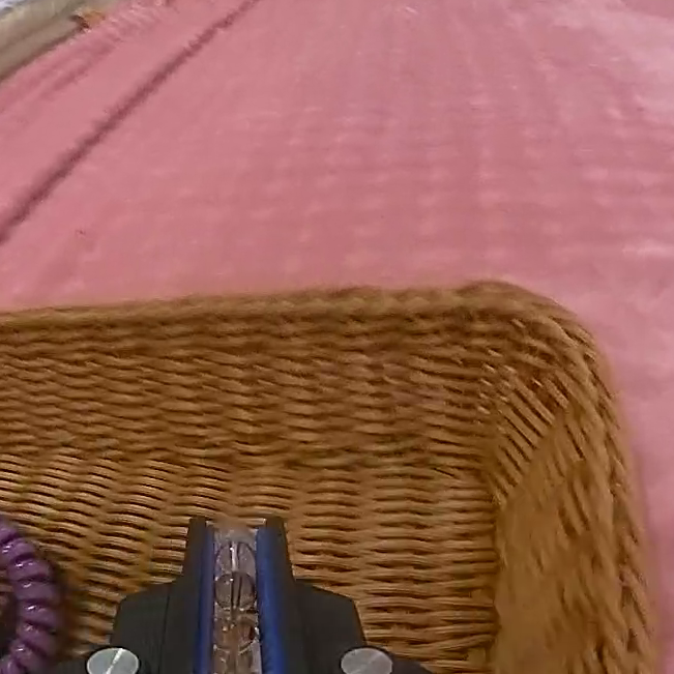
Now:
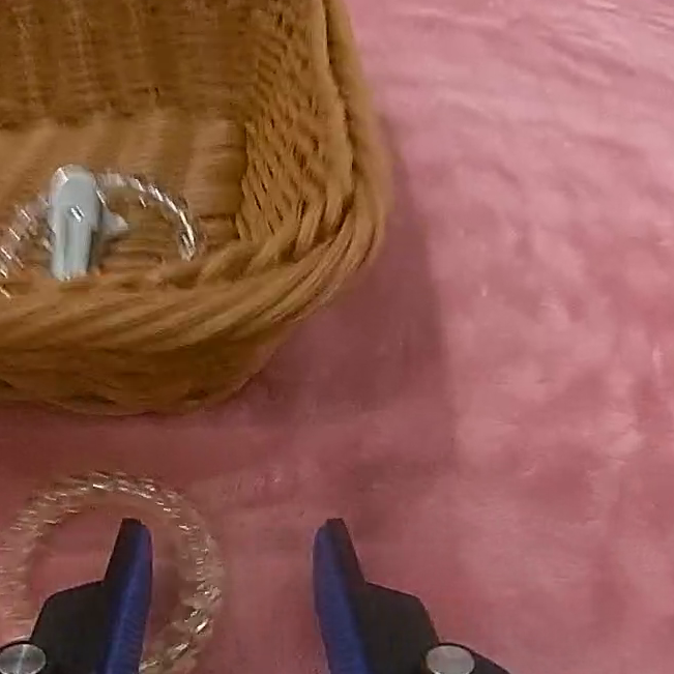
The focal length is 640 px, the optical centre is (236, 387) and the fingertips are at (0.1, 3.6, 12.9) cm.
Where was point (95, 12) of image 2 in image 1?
[319, 341]
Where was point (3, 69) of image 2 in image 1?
[210, 393]
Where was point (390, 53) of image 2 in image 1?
[631, 335]
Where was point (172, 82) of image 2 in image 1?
[408, 427]
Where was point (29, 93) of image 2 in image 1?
[242, 426]
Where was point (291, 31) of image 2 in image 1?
[553, 406]
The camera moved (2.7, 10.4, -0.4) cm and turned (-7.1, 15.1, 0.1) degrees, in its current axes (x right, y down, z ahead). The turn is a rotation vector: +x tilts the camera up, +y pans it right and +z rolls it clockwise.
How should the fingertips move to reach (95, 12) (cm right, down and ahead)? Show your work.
Same point in image 1: (319, 341)
Lens distortion: too large to triangulate
Estimated depth ≈ 21.2 cm
Right of the camera ≈ -5.4 cm
Down from the camera ≈ -14.5 cm
Offset = (right, down, depth) - fingertips = (-5.4, -14.5, 21.2) - (0.1, 3.6, 12.9) = (-5.5, -18.1, 8.3) cm
Is that point where the fingertips would close? no
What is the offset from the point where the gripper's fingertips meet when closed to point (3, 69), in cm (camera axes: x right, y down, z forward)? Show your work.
Same point in image 1: (210, 393)
Lens distortion: too large to triangulate
Estimated depth ≈ 22.5 cm
Right of the camera ≈ -9.5 cm
Down from the camera ≈ -13.0 cm
Offset = (right, down, depth) - fingertips = (-9.5, -13.0, 22.5) - (0.1, 3.6, 12.9) = (-9.6, -16.6, 9.6) cm
Is that point where the fingertips would close? no
